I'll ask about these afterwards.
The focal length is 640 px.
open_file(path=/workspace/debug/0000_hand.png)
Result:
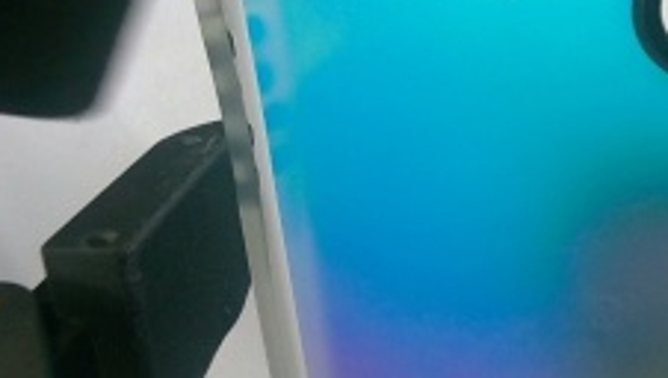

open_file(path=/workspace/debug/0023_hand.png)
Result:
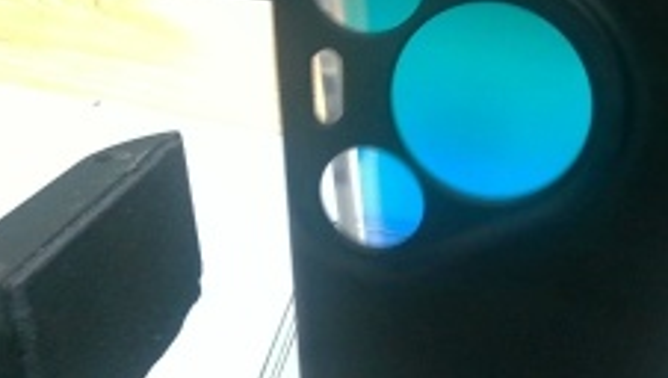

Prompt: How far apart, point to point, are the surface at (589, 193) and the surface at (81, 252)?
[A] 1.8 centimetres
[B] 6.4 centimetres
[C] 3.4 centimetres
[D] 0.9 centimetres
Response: B

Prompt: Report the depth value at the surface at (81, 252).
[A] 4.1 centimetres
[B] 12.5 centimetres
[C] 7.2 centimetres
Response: C

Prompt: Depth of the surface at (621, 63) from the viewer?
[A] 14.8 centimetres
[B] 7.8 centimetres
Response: B

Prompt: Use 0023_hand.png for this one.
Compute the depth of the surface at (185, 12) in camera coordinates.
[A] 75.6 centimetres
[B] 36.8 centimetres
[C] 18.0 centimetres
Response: B

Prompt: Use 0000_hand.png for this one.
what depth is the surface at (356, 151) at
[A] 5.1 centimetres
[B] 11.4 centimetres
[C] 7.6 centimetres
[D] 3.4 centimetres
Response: C

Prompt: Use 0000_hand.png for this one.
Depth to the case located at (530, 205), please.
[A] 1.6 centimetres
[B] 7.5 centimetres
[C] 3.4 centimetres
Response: B

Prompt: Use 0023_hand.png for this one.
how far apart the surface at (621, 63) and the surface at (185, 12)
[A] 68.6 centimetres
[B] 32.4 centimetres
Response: B

